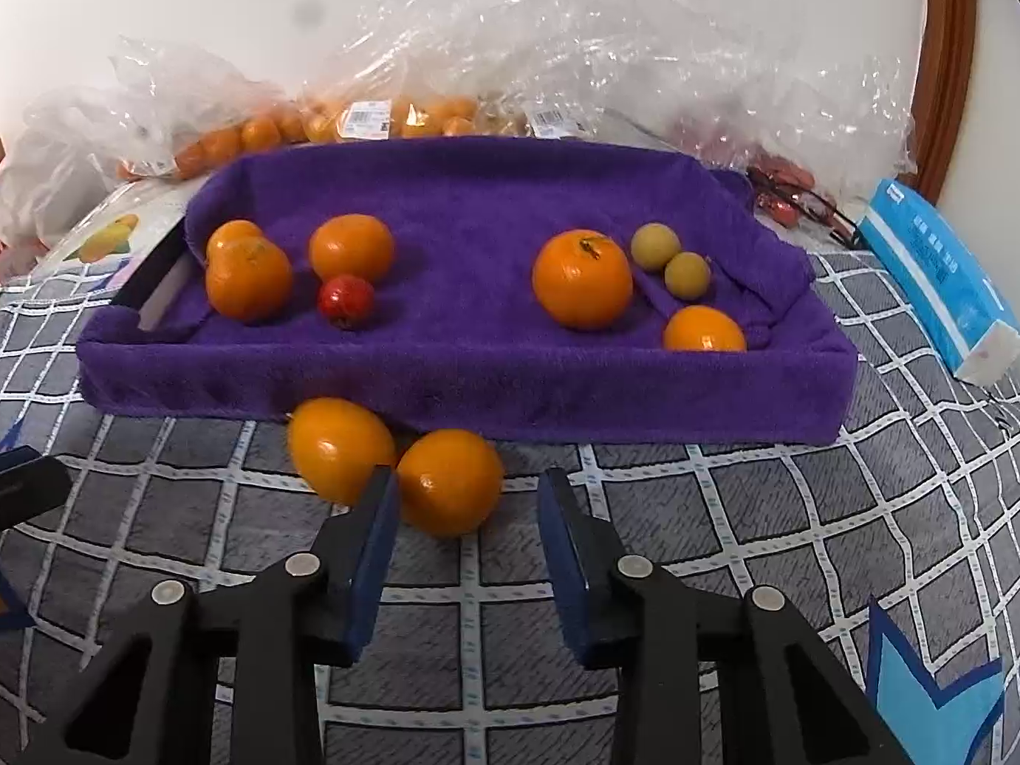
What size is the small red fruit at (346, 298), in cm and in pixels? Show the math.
True size ≈ 2.1 cm
Endpoints: (338, 324), (354, 275)
Apparent size = √((354 - 338)² + (324 - 275)²) = 52 px
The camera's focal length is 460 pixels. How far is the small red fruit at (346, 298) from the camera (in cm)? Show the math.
Distance from the camera = focal length · true size / apparent size = 460 · 2.1 / 52 = 18.6 cm
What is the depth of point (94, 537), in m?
0.120
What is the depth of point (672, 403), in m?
0.145
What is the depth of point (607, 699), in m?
0.094
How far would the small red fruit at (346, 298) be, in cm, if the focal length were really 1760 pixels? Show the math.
Distance from the camera = focal length · true size / apparent size = 1760 · 2.1 / 52 = 71.1 cm
